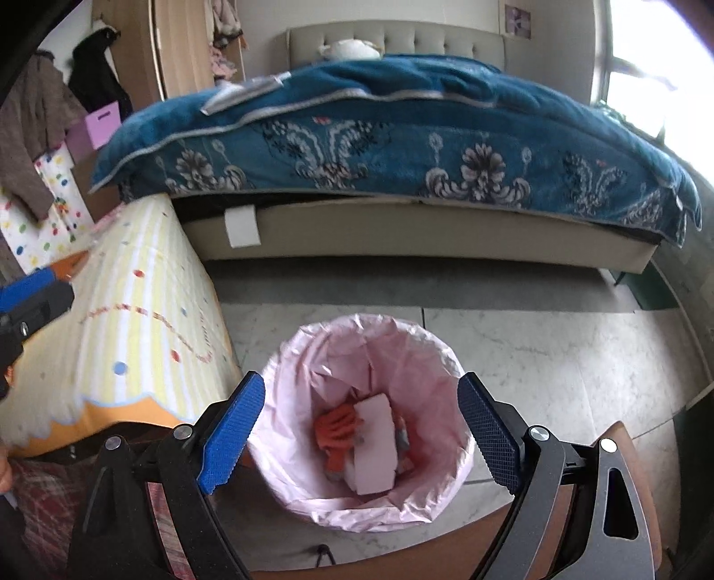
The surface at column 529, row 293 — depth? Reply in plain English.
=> 72.5 centimeters, roughly.
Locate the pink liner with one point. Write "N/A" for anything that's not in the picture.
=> column 428, row 357
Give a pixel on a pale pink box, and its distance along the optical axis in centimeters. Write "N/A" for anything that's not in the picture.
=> column 375, row 446, 38.8 centimeters
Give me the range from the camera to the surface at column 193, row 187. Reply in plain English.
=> It's about 48.6 centimeters away.
